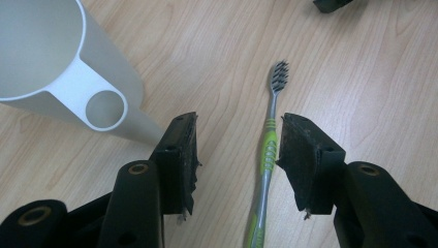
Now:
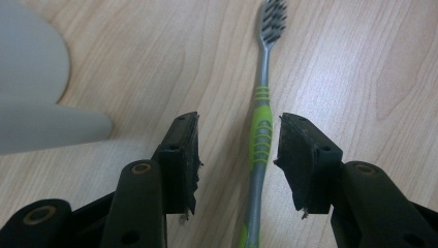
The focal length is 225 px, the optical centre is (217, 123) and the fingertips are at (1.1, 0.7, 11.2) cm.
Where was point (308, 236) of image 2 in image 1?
[310, 236]
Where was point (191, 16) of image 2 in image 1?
[225, 70]
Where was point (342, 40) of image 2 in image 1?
[326, 92]
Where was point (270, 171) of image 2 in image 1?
[275, 176]
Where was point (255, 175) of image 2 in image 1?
[264, 179]
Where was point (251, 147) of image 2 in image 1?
[262, 159]
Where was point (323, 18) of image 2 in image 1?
[313, 77]
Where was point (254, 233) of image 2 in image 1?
[261, 219]
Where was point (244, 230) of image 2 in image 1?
[254, 217]
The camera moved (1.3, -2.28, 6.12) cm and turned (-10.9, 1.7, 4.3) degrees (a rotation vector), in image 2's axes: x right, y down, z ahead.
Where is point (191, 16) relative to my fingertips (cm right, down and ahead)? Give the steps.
In image 1: (225, 70)
Lens distortion: small
With the camera's turn undone = (225, 70) rotated by (10.9, -1.7, -4.3) degrees = (213, 22)
Parallax in x = 213 - 191 = 22 px
Pixels from centre = 213 - 217 = -4 px
Depth = (focal length * move right - pixels from centre * move ahead) / parallax = (225 * 1.3 - (-4) * 6.12) / 22 = (292.5 - (-24.48)) / 22 = 316.98 / 22 = 14.4 cm
Right of the camera: about -1.7 cm
Down from the camera: about -7.0 cm
Offset = (right, down, depth) - fingertips = (-1.7, -7.0, 14.4) - (1.1, 0.7, 11.2) = (-2.8, -7.7, 3.2) cm
If I closed now, would that point be between the fingertips? no
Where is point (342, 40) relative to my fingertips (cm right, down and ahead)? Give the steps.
In image 1: (326, 92)
Lens distortion: small
With the camera's turn undone = (326, 92) rotated by (10.9, -1.7, -4.3) degrees = (319, 39)
Parallax in x = 319 - 342 = -23 px
Pixels from centre = 319 - 217 = 102 px
Depth = (focal length * move right - pixels from centre * move ahead) / parallax = (225 * 1.3 - 102 * 6.12) / (-23) = (292.5 - 624.24) / (-23) = -331.74 / (-23) = 14.4 cm
Right of the camera = (x - centre x) * depth / focal length = (342 - 217) * 14.4 / 225 = 8.0 cm
Down from the camera = (y - centre y) * depth / focal length = (40 - 123) * 14.4 / 225 = -5.3 cm
Offset = (right, down, depth) - fingertips = (8.0, -5.3, 14.4) - (1.1, 0.7, 11.2) = (6.9, -6.0, 3.2) cm
If I closed now, would that point be between the fingertips? no
